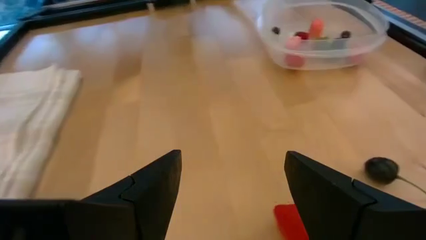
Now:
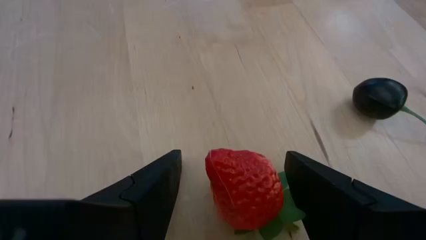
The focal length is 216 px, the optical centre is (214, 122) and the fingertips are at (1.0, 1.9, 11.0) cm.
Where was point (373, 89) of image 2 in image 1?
[377, 164]
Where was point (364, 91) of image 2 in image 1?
[371, 165]
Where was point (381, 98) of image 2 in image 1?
[382, 170]
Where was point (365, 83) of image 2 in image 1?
[371, 160]
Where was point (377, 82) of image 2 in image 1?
[378, 160]
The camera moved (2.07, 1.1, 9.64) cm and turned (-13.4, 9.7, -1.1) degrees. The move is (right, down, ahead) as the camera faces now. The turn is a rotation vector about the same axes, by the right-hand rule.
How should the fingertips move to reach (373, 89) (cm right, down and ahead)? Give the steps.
Match in image 1: (377, 164)
Lens distortion: small
With the camera's turn undone = (377, 164) rotated by (13.4, -9.7, 1.1) degrees = (323, 114)
Disparity in x = 323 - 373 = -50 px
Pixels from centre = 323 - 214 = 109 px
Depth = (focal length · move right - pixels from centre · move ahead) / disparity = (216 · 2.07 - 109 · 9.64) / (-50) = (447.12 - 1050.76) / (-50) = -603.64 / (-50) = 12.1 cm
Right of the camera = (x - centre x) · depth / focal length = (373 - 214) · 12.1 / 216 = 8.9 cm
Down from the camera = (y - centre y) · depth / focal length = (89 - 122) · 12.1 / 216 = -1.8 cm
From the fingertips = (right, down, depth) - fingertips = (8.9, -1.8, 12.1) - (1.0, 1.9, 11.0) = (7.9, -3.7, 1.1) cm
Between the fingers? no
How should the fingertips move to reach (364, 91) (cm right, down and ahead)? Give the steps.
Match in image 1: (371, 165)
Lens distortion: small
With the camera's turn undone = (371, 165) rotated by (13.4, -9.7, 1.1) degrees = (318, 115)
Disparity in x = 318 - 364 = -46 px
Pixels from centre = 318 - 214 = 104 px
Depth = (focal length · move right - pixels from centre · move ahead) / disparity = (216 · 2.07 - 104 · 9.64) / (-46) = (447.12 - 1002.56) / (-46) = -555.44 / (-46) = 12.1 cm
Right of the camera = (x - centre x) · depth / focal length = (364 - 214) · 12.1 / 216 = 8.4 cm
Down from the camera = (y - centre y) · depth / focal length = (91 - 122) · 12.1 / 216 = -1.7 cm
From the fingertips = (right, down, depth) - fingertips = (8.4, -1.7, 12.1) - (1.0, 1.9, 11.0) = (7.4, -3.6, 1.1) cm
Between the fingers? no
